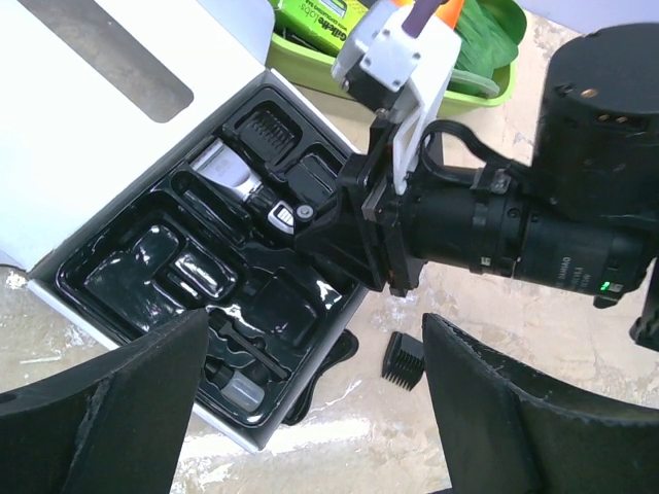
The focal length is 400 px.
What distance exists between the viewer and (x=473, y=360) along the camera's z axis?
95 millimetres

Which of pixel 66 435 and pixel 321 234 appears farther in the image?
pixel 321 234

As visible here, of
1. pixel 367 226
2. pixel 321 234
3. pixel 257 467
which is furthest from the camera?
pixel 257 467

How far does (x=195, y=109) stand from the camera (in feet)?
1.112

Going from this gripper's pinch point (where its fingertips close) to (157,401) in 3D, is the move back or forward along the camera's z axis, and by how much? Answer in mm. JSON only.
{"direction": "back", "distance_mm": 45}

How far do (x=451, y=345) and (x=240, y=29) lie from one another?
35.4 centimetres

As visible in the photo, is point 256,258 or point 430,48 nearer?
point 430,48

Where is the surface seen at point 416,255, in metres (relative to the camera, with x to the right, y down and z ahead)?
(0.046, 0.003, 0.231)

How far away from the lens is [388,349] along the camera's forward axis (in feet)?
1.435

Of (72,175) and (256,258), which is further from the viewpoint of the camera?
(256,258)

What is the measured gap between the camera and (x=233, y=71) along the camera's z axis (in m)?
0.361

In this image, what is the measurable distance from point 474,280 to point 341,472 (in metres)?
0.276

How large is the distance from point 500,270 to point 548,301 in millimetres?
421

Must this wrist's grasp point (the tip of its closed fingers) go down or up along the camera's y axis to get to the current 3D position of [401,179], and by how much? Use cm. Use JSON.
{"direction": "up", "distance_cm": 5.9}

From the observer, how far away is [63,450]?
6.7cm

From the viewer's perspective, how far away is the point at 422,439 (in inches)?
17.22

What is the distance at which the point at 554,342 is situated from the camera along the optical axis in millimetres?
553

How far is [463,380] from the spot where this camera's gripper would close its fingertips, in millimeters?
63

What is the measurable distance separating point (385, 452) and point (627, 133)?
15.10 inches

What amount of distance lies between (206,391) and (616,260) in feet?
0.916

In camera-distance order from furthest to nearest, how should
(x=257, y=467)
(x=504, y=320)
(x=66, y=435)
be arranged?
(x=504, y=320), (x=257, y=467), (x=66, y=435)

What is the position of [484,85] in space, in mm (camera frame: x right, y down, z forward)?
(152, -169, 410)

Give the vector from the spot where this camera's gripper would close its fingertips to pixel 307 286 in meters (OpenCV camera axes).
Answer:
(-0.018, 0.008, 0.213)

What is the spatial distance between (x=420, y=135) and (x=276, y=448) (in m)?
0.317

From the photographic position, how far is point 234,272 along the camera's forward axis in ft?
1.178

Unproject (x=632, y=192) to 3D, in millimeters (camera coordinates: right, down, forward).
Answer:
(110, -21, 147)

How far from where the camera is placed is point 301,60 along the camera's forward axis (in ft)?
1.275
